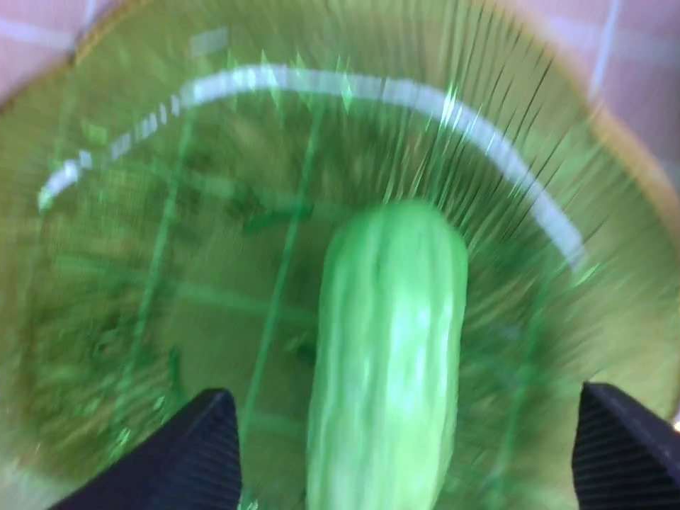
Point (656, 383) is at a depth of 217 mm.
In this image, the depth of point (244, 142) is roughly 228 mm.
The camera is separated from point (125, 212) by 232 mm.
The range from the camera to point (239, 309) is 230 mm.
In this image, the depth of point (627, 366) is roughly 218 mm.
